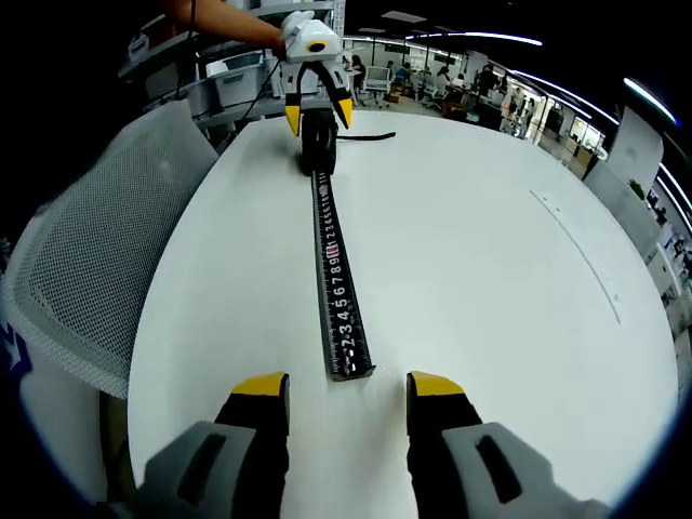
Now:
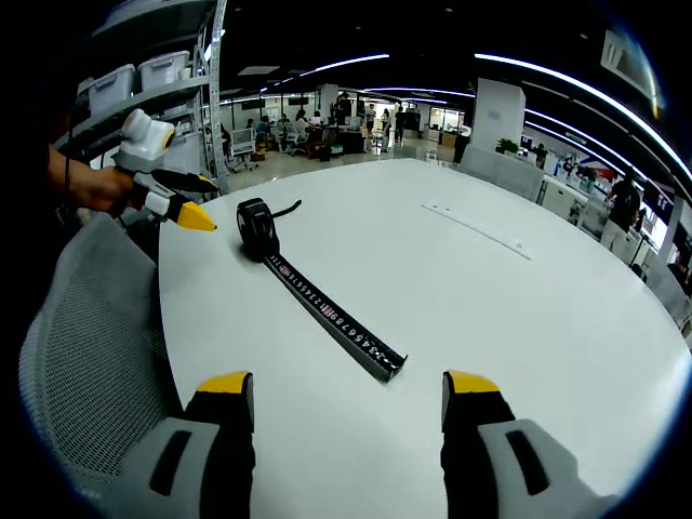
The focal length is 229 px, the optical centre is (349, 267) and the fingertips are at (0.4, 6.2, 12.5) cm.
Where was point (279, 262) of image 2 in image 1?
[324, 180]
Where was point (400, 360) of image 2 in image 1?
[365, 367]
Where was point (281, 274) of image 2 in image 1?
[318, 192]
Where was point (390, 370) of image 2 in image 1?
[345, 372]
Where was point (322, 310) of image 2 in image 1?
[327, 248]
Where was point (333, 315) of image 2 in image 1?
[334, 259]
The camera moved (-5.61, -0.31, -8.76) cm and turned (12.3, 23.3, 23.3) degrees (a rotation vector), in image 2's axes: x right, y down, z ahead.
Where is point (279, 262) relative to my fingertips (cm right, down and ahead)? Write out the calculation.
Match in image 1: (324, 180)
Lens distortion: small
With the camera's turn undone = (324, 180) rotated by (-12.3, -23.3, -23.3) degrees = (198, 261)
Parallax in x = 198 − 279 = -81 px
Pixels from centre = 198 − 349 = -151 px
Depth = (focal length × move right − pixels from centre × move ahead) / parallax = (229 × (-5.61) − (-151) × (-8.76)) / (-81) = (-1284.69 − 1322.76) / (-81) = -2607.45 / (-81) = 32.2 cm
Right of the camera ≈ -10.1 cm
Down from the camera ≈ -0.7 cm
From the fingertips = (right, down, depth) − fingertips = (-10.1, -0.7, 32.2) − (0.4, 6.2, 12.5) = (-10.5, -6.9, 19.7) cm
Is that point where the fingertips would close? no
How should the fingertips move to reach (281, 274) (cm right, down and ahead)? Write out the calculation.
Match in image 1: (318, 192)
Lens distortion: small
With the camera's turn undone = (318, 192) rotated by (-12.3, -23.3, -23.3) degrees = (195, 276)
Parallax in x = 195 − 281 = -86 px
Pixels from centre = 195 − 349 = -154 px
Depth = (focal length × move right − pixels from centre × move ahead) / parallax = (229 × (-5.61) − (-154) × (-8.76)) / (-86) = (-1284.69 − 1349.04) / (-86) = -2633.73 / (-86) = 30.6 cm
Right of the camera ≈ -9.4 cm
Down from the camera ≈ 0.9 cm
From the fingertips = (right, down, depth) − fingertips = (-9.4, 0.9, 30.6) − (0.4, 6.2, 12.5) = (-9.8, -5.3, 18.1) cm
Is that point where the fingertips would close? no
